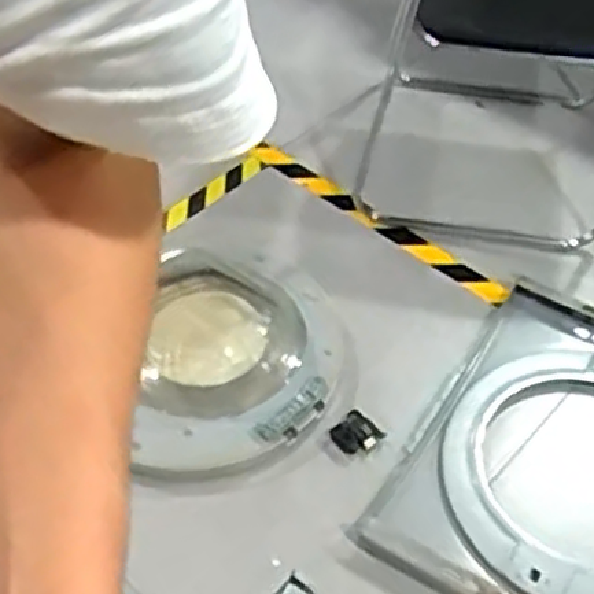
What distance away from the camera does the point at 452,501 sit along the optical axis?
128.7 cm

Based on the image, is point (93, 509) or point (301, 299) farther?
point (301, 299)

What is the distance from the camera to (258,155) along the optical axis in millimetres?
1626

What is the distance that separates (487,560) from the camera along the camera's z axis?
4.022ft

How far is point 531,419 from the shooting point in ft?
4.531

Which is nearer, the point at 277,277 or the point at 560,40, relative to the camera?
the point at 560,40

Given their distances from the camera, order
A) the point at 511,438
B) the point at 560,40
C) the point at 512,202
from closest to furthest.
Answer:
the point at 560,40 < the point at 511,438 < the point at 512,202

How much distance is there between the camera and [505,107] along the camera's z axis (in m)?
1.644

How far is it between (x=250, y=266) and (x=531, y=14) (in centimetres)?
57.5

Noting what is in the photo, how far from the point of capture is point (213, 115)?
0.948 feet

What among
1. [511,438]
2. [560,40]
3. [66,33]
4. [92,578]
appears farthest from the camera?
[511,438]

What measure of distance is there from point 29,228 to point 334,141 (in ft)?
4.264

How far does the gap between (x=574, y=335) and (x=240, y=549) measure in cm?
58.2

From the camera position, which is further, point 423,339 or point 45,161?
point 423,339

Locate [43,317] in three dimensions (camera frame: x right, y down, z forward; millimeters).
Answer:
(-95, 7, 356)

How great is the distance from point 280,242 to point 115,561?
1.230 m

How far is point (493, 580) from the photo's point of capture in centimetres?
120.4

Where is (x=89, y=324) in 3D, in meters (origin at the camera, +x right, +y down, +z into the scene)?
(-0.079, 0.010, 0.362)

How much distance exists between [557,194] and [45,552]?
1.313 meters

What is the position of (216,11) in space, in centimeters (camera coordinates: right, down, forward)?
(-2.3, -8.2, 26.2)

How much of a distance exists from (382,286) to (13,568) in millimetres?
1210

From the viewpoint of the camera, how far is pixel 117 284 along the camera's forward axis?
370mm

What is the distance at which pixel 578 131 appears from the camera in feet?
5.086
